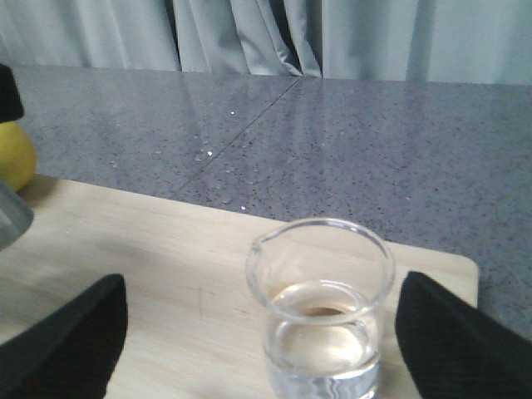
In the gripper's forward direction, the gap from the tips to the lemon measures 19.0 centimetres.
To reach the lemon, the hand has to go left.
